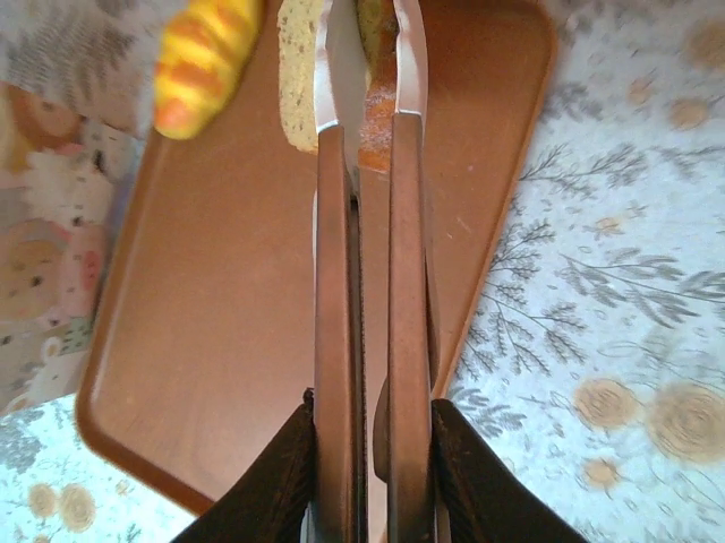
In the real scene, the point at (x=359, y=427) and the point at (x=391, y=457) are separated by 8mm, point to point.
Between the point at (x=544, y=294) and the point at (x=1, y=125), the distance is 321mm.
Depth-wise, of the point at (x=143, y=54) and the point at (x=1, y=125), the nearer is the point at (x=1, y=125).
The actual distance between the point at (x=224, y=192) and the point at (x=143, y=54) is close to 150mm.
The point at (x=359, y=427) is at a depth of 81mm.
